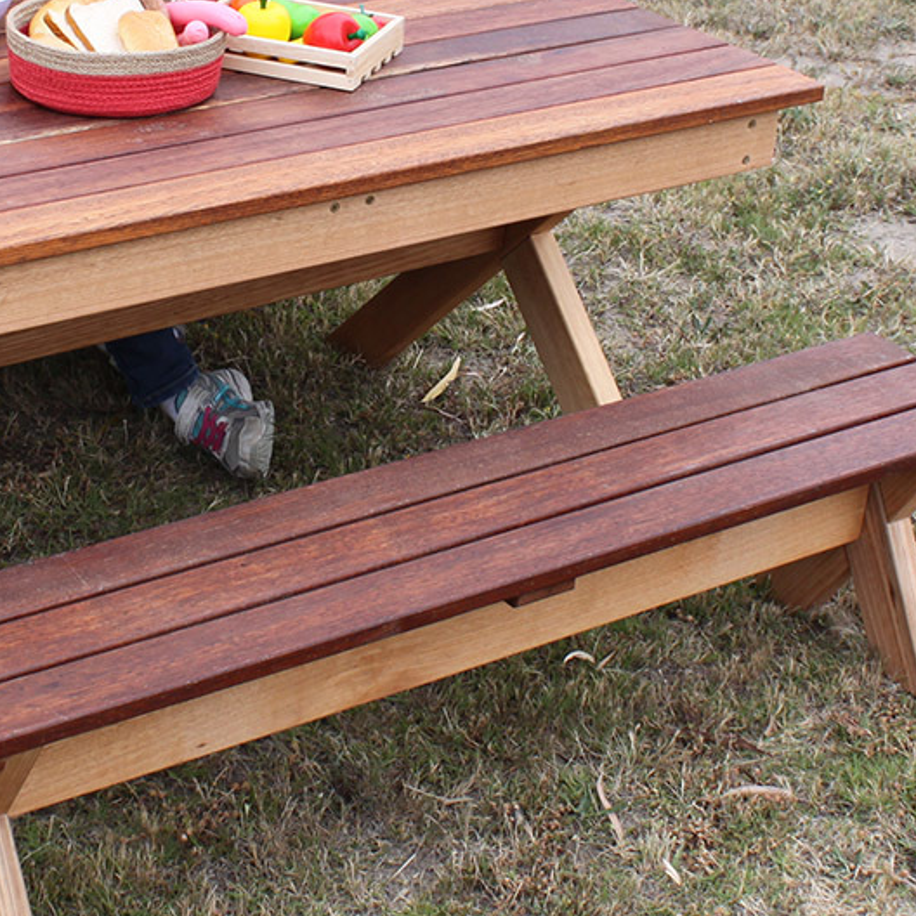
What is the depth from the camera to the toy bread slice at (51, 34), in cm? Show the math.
Edge pixels: (40, 9), (78, 51)
Physical size across the line of sight ≈ 8.1 cm
Size in the image = √((78 − 40)² + (51 − 9)²) = 57 px
Focal length ≈ 1720 px
Depth = focal length × physical size ÷ size in the image = 1720 × 8.1 ÷ 57 = 244.4 cm
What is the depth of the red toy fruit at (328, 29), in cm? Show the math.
Edge pixels: (302, 39), (361, 39)
Physical size across the line of sight ≈ 8.8 cm
Size in the image = 361 − 302 = 59 px
Depth = focal length × physical size ÷ size in the image = 1720 × 8.8 ÷ 59 = 256.5 cm
